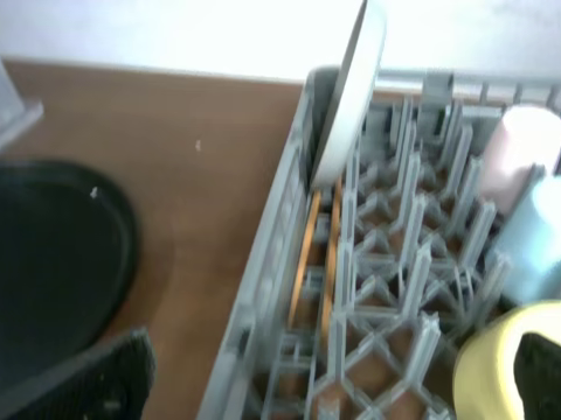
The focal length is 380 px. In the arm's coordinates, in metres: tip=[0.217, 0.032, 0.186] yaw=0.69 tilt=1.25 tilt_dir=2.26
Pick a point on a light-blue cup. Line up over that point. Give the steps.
Light-blue cup: at (558, 229)
Where the gripper would land: below the picture
Error right in the picture ~ 0.151 m
Error up in the picture ~ 0.132 m
Picture right, in the arm's axes = (cos(yaw), sin(yaw)) = (cos(0.69), sin(0.69)) = (0.771, 0.637)
Picture up, in the arm's axes = (-sin(yaw), cos(yaw)) = (-0.637, 0.771)
Move = error right * picture right + error up * picture up = 0.151 * (0.771, 0.637) + 0.132 * (-0.637, 0.771) = (0.032, 0.198) m
Goal = tip + move = (0.217, 0.032) + (0.032, 0.198) = (0.249, 0.230) m
Length of the move = sqrt(0.032**2 + 0.198**2) = 0.201 m
Lined up before moving (within 0.02 m)? 0.201 >= 0.02, so no
